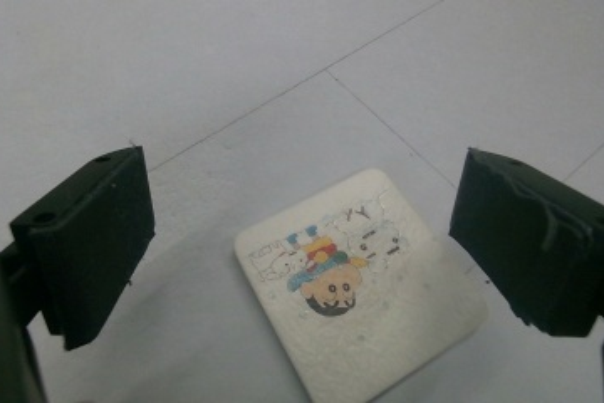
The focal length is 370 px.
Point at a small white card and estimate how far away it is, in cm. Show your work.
Position in the image: (371, 303)
Opposite edges: (315, 196), (409, 372)
Span in the image = sqrt((409 - 315)**2 + (372 - 196)**2) = 200 px
True span ~ 5.9 cm
Distance = focal length * true span / span in the image = 370 * 5.9 / 200 = 10.9 cm
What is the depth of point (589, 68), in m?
0.153
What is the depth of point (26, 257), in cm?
6.5
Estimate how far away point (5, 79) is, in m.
0.150
